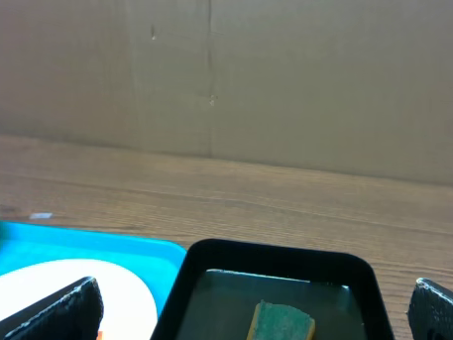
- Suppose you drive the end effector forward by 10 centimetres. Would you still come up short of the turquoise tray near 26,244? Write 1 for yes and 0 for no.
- 1
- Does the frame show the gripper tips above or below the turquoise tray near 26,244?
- below
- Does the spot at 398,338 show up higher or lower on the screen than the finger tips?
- lower
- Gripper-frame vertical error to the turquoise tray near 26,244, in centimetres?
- 15.7 centimetres down
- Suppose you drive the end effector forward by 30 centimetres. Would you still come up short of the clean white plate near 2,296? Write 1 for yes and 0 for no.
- 0
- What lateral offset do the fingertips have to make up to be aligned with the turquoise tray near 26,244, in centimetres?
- 27.0 centimetres to the left
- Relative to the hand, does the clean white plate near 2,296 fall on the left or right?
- left
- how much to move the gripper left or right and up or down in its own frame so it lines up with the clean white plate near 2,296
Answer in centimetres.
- 23.0 centimetres to the left, then 14.9 centimetres down
